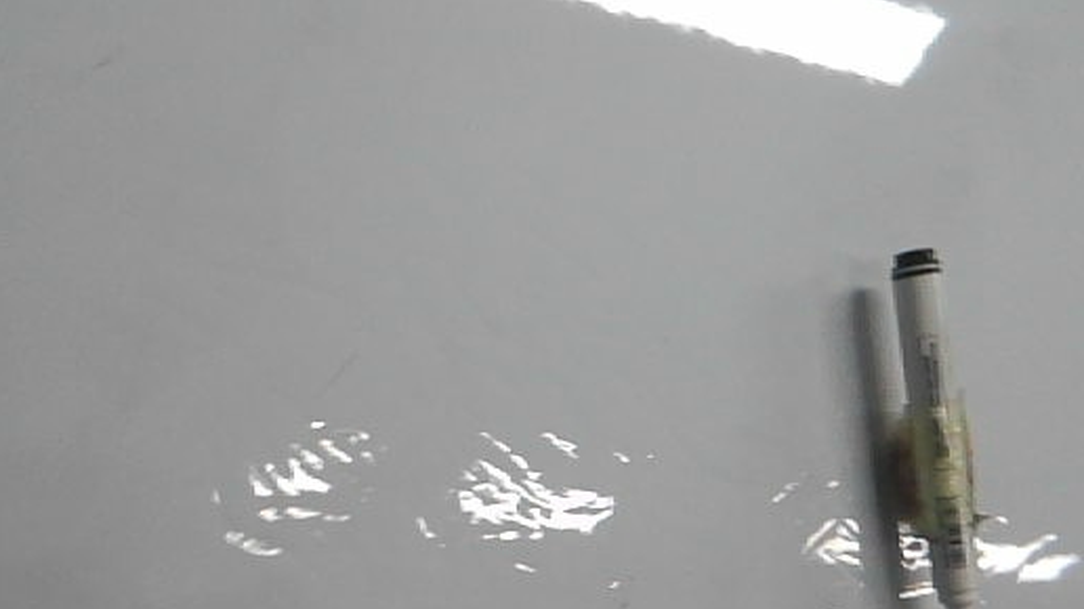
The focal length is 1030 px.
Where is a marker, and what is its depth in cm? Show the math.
Location: (937, 425)
Edges: (915, 461), (969, 456)
Size in the image = √((969 − 915)² + (461 − 456)²) = 54 px
Physical size ≈ 1.7 cm
Distance = focal length × physical size ÷ size in the image = 1030 × 1.7 ÷ 54 = 32.4 cm
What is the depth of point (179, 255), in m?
0.275
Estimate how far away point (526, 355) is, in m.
0.302
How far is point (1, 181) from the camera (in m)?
0.264
